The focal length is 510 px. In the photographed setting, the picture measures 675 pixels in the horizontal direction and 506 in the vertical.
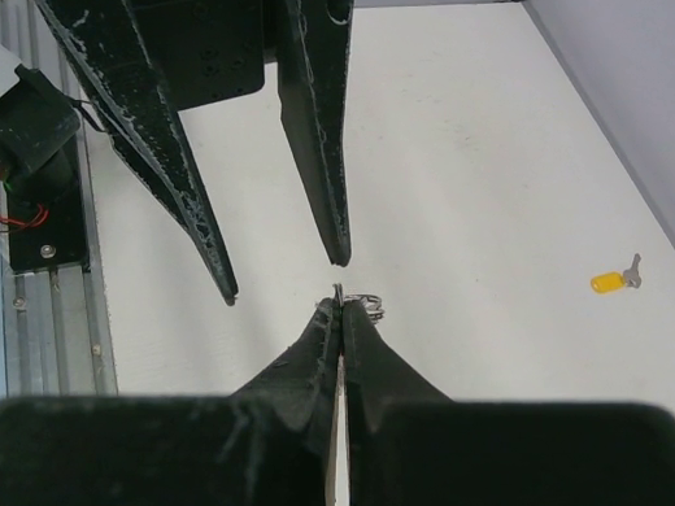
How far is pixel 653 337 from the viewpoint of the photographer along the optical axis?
0.600 meters

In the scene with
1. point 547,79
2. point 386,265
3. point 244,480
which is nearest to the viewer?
point 244,480

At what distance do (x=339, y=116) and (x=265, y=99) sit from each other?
53.3cm

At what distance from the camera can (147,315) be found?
0.501 metres

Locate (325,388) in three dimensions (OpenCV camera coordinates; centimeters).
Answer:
(-0.2, 2.3, 8.5)

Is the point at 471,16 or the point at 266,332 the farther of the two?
the point at 471,16

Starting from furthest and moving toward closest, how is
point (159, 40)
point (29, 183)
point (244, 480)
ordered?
point (29, 183)
point (159, 40)
point (244, 480)

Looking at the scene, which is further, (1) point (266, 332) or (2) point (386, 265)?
(2) point (386, 265)

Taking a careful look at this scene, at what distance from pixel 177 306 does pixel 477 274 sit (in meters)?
0.337

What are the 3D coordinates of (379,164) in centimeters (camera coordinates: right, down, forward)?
(5.4, -11.3, 63.9)

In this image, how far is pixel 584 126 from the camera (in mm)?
744

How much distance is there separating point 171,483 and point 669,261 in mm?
773

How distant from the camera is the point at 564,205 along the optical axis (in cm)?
66.6

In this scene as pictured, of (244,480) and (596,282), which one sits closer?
(244,480)

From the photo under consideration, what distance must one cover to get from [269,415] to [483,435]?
15 millimetres

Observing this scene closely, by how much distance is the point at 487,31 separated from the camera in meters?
0.801

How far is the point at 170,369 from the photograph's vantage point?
18.99 inches

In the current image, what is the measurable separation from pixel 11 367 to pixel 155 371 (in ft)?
0.411

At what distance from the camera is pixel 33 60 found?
2.008 feet

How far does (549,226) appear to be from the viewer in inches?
25.41

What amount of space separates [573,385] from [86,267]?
0.532 meters

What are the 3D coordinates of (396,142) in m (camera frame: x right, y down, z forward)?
(0.077, -0.145, 0.660)

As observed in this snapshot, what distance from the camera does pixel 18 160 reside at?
1.393ft
